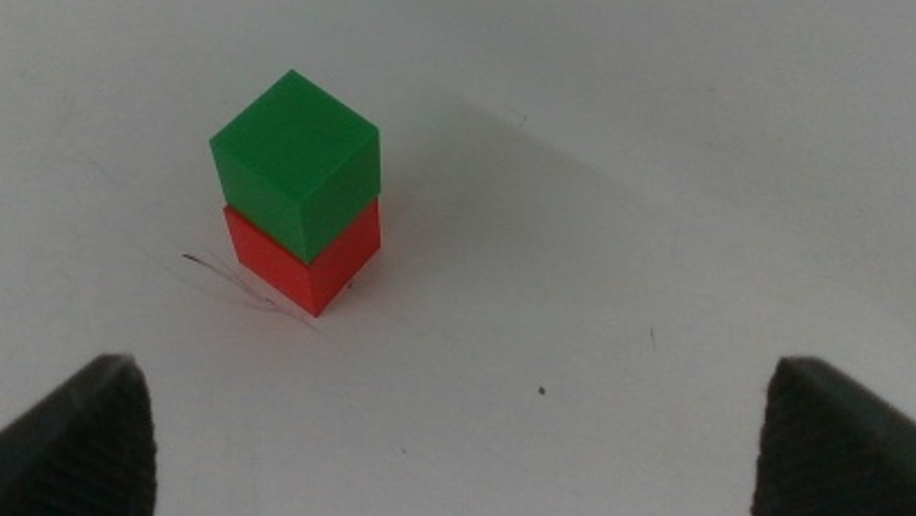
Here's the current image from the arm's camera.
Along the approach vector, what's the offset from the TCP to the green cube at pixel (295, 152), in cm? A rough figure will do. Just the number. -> 28
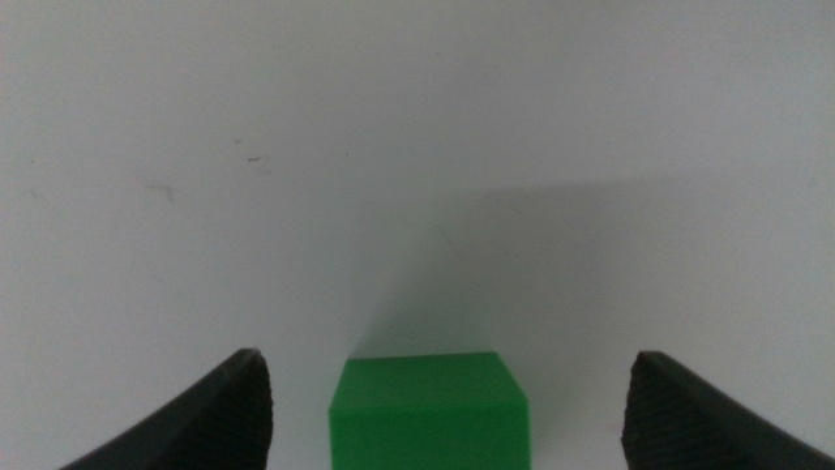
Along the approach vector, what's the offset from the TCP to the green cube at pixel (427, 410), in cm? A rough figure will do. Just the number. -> 3
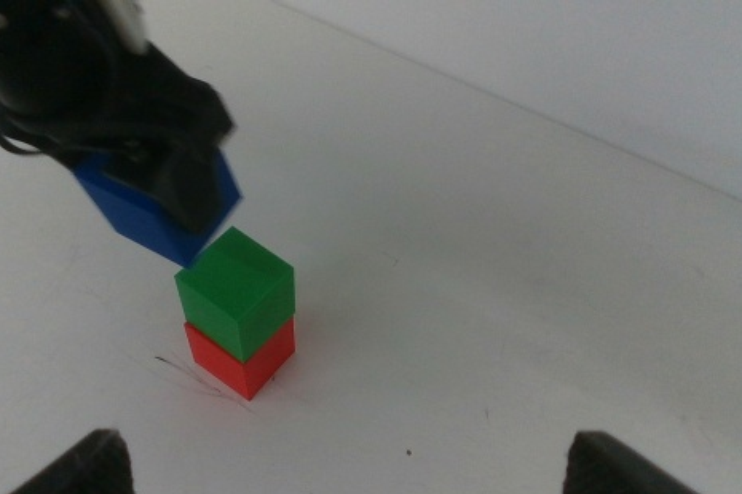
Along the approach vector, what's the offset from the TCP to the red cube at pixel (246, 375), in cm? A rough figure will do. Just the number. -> 31
